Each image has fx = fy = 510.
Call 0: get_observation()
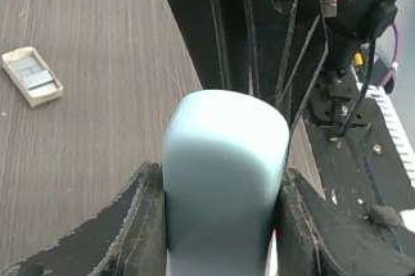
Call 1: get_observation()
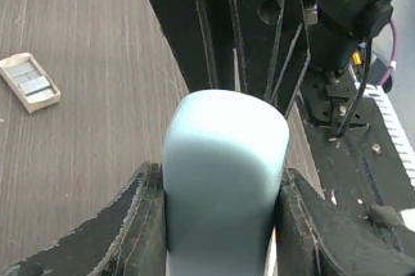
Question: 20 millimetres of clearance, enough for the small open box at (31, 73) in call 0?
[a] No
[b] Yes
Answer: [a]

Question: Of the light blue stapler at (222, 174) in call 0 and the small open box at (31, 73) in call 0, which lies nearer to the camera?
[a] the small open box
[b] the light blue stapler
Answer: [b]

